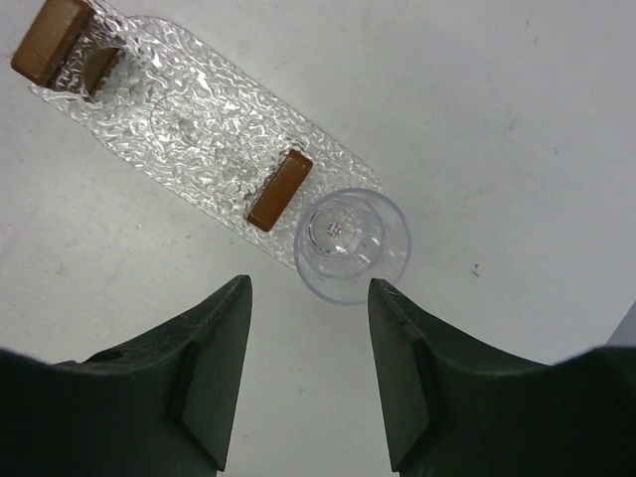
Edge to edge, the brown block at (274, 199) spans 0.019 m.
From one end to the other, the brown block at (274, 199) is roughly 0.058 m.
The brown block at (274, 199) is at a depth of 0.269 m.
